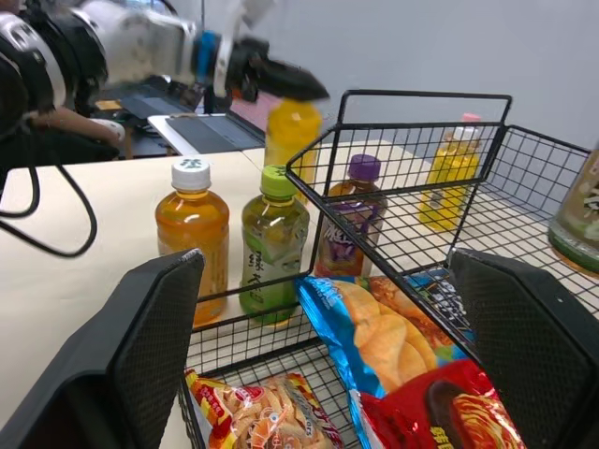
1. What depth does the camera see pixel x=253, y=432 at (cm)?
Close to 20.9 cm.
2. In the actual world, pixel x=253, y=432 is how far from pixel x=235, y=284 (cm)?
The distance is about 20.3 cm.
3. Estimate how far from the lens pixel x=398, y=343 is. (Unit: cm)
Maybe 24.8 cm.
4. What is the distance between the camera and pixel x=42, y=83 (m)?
The depth is 0.263 m.
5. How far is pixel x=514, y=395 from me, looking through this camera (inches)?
3.0 in.
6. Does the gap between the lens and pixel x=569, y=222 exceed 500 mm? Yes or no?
no
